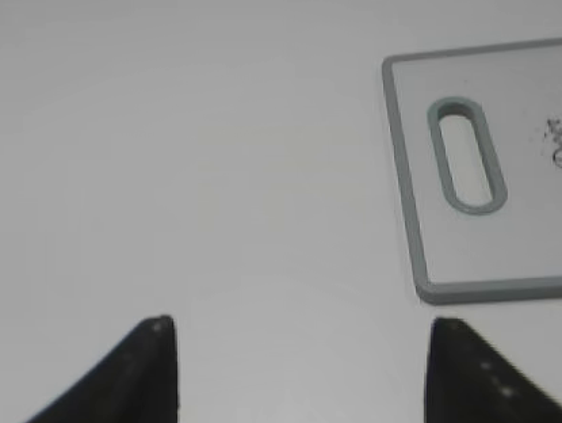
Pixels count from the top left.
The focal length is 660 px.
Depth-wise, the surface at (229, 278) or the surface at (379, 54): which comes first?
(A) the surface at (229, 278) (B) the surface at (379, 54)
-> (A)
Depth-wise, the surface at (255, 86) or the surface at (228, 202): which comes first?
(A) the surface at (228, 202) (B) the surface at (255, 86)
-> (A)
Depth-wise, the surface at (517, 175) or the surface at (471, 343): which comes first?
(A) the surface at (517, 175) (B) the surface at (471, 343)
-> (B)
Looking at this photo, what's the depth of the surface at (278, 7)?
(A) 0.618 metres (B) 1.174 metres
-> (A)
